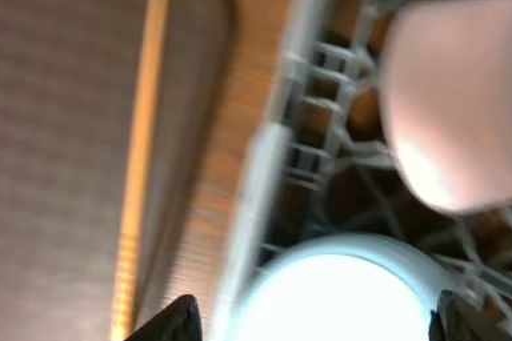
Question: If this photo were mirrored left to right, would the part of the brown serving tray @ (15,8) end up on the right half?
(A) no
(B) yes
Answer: B

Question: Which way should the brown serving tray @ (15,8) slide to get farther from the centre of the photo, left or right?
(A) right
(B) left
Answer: B

